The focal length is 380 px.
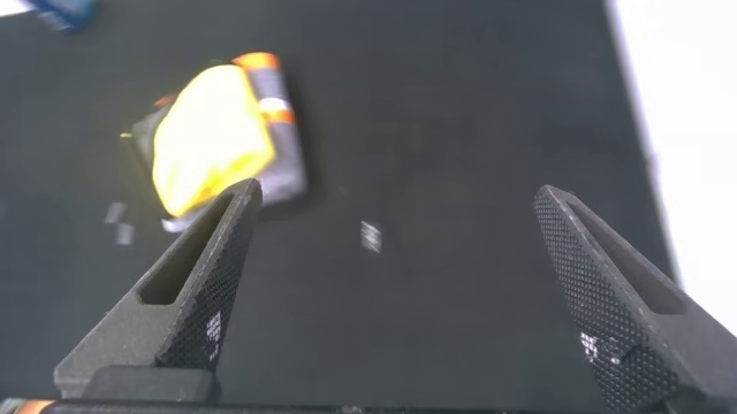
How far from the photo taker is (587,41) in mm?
445

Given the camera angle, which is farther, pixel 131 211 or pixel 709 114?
pixel 131 211

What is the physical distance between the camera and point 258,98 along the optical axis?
43.5 cm

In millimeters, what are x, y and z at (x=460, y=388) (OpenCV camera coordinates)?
(90, 170, 357)

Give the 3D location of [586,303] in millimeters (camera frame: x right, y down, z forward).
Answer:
(57, 24, 96)

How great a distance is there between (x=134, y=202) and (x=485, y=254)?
1.464 feet

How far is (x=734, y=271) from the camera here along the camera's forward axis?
0.328 meters

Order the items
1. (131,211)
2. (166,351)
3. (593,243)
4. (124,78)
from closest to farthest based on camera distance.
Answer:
(166,351) → (593,243) → (131,211) → (124,78)

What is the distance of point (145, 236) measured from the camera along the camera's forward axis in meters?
0.472

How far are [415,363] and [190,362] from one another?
0.327m

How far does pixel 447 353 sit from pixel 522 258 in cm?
12.3

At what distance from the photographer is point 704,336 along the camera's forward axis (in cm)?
7.4

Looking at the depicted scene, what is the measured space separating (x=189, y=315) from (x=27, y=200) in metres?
0.632

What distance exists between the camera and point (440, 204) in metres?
0.415

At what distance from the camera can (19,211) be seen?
0.523 m

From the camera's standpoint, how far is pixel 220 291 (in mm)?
94

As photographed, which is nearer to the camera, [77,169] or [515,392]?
[515,392]

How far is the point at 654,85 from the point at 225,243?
1.583 ft

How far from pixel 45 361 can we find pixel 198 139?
0.333 meters

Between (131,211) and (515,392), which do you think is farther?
(131,211)

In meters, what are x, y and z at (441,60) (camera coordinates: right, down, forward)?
(0.096, -0.191, 0.472)

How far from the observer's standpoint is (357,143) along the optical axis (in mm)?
456

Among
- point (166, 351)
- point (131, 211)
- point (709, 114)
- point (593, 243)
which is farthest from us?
point (131, 211)
